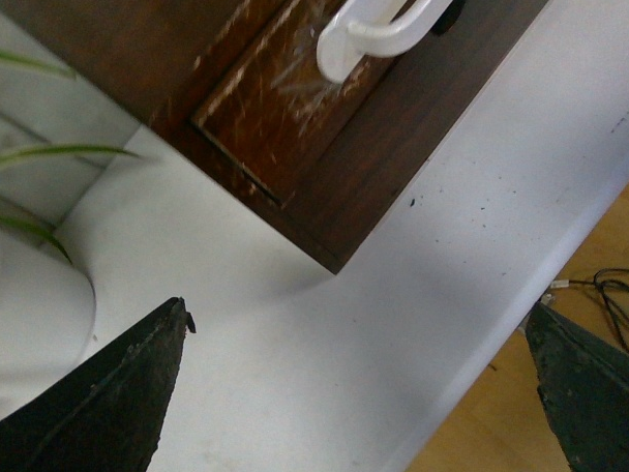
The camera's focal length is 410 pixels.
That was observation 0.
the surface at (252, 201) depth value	8.8 inches
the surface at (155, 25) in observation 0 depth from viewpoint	7.7 inches
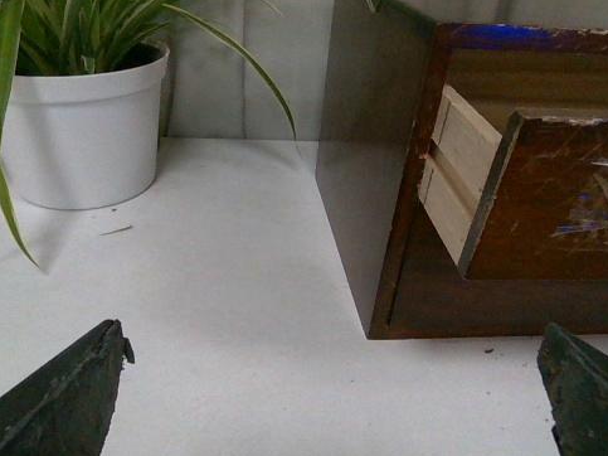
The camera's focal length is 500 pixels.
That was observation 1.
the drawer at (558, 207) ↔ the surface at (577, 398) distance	5.5 inches
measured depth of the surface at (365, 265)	14.0 inches
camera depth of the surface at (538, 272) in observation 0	10.9 inches
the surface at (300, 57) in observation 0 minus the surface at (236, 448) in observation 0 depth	-5.0 inches
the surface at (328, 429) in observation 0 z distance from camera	11.7 inches
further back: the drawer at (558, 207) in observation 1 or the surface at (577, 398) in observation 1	the drawer at (558, 207) in observation 1
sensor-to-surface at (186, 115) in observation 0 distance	6.9 inches
